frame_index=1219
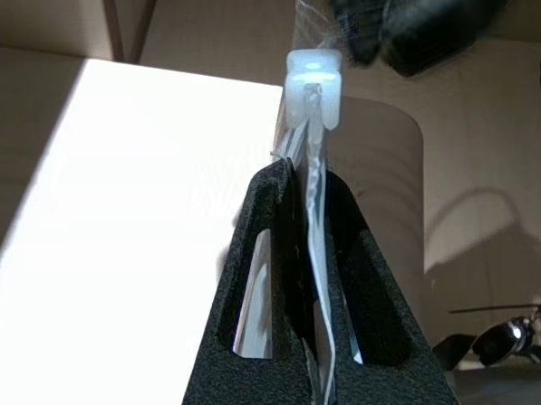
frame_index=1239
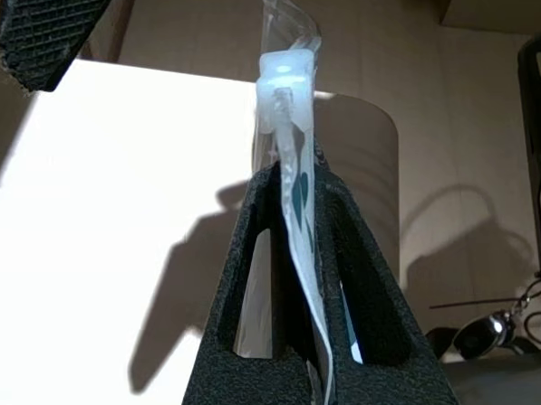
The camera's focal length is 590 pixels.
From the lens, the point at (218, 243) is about 0.279 m away.
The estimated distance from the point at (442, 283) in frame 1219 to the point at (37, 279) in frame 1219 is 0.964 m.
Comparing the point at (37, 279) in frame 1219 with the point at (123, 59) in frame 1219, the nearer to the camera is the point at (37, 279) in frame 1219.
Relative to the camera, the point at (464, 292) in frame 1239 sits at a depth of 1.111 m.
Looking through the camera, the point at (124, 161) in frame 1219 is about 0.307 m away.
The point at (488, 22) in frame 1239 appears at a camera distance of 1.494 m.
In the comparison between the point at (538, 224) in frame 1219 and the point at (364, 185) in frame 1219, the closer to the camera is the point at (364, 185) in frame 1219.
